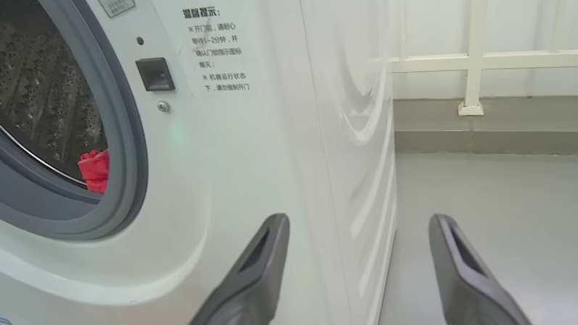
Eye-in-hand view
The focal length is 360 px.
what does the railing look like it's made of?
It looks like painted metal.
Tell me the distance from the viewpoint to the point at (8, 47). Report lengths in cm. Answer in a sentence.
I'd say 53.5 centimetres.
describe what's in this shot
A gripper's two dark fingers are in front of a white front-loading washing machine with its round opening showing something red inside, next to a grey floor and a pale railing.
